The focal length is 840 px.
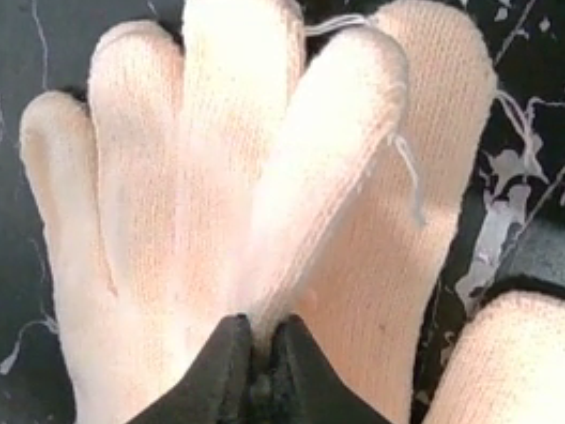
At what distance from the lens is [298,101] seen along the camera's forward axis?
141mm

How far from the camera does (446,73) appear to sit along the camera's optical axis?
150 mm

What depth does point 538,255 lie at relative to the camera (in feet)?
0.540

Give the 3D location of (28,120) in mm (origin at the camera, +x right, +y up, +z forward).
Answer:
(-65, 23, 216)

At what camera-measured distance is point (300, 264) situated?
0.462 feet

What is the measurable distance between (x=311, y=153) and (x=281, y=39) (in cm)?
3.7

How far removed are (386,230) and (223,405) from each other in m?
0.064

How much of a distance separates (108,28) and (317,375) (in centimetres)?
12.8

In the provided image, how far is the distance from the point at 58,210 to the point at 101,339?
0.114 feet

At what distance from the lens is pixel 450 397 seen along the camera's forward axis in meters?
0.172

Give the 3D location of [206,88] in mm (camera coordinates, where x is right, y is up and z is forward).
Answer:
(-16, 25, 172)

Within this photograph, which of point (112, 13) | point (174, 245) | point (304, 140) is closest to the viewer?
point (304, 140)

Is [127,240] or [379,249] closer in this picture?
[379,249]

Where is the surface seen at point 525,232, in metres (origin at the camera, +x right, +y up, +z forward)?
(0.048, -0.004, 0.165)

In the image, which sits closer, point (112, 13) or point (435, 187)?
point (435, 187)

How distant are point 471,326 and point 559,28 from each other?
6.1 centimetres

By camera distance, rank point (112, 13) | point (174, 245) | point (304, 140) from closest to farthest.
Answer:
point (304, 140) < point (174, 245) < point (112, 13)

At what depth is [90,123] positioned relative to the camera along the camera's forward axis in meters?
0.206

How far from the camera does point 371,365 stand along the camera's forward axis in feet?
0.544

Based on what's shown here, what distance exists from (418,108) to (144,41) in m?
0.072

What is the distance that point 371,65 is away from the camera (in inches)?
5.28

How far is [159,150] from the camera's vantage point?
0.607ft

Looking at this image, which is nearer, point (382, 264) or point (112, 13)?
point (382, 264)
